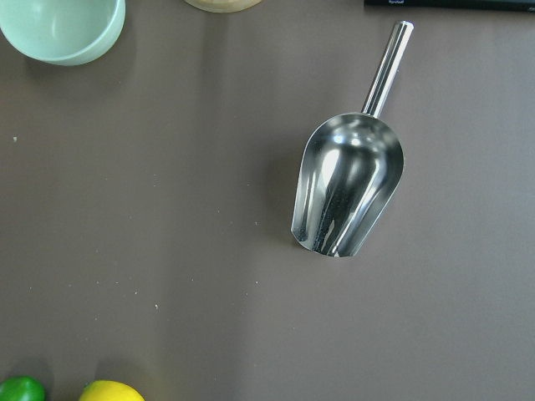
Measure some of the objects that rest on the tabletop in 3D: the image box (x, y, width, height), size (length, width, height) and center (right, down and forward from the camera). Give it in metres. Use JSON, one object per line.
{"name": "metal scoop", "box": [292, 21, 122, 235], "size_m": [0.230, 0.095, 0.057], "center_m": [0.089, -0.057, 0.394]}

